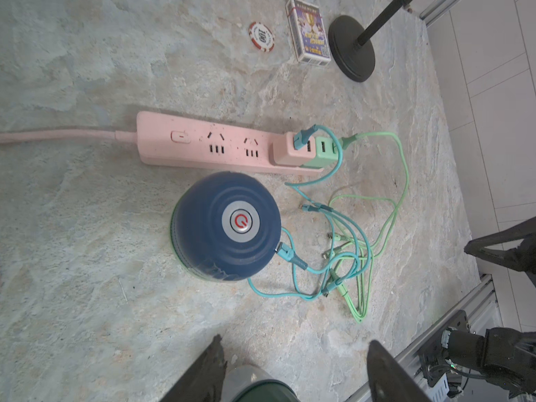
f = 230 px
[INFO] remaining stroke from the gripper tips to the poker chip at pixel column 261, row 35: 34.9cm
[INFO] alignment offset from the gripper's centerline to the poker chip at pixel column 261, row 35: 5.0cm to the left, 15.7cm up
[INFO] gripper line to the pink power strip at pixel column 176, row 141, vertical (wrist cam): 4.7cm up
